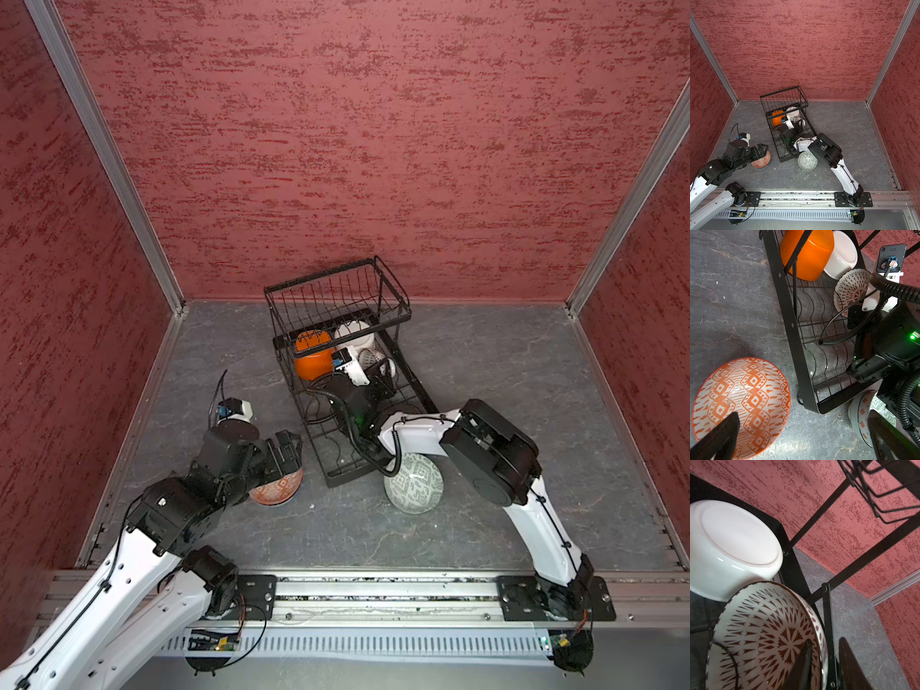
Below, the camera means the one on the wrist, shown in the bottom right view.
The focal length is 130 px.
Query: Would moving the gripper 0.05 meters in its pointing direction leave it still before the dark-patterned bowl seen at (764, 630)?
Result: no
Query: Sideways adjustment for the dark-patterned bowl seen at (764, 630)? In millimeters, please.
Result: left 59 millimeters
